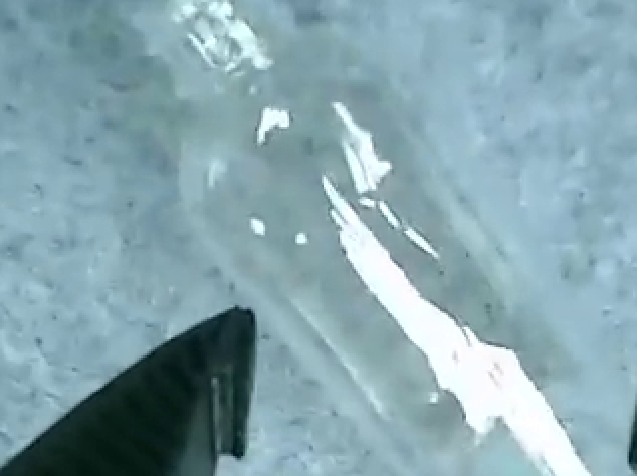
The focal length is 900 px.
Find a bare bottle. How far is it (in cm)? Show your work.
Position in the image: (366, 268)
Edges: (286, 345), (469, 210)
Size in the image = √((469 − 286)² + (345 − 210)²) = 227 px
Physical size ≈ 4.4 cm
Depth = focal length × physical size / size in the image = 900 × 4.4 / 227 = 17.4 cm
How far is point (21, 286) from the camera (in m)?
0.16
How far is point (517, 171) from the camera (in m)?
0.16
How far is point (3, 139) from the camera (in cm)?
15.0
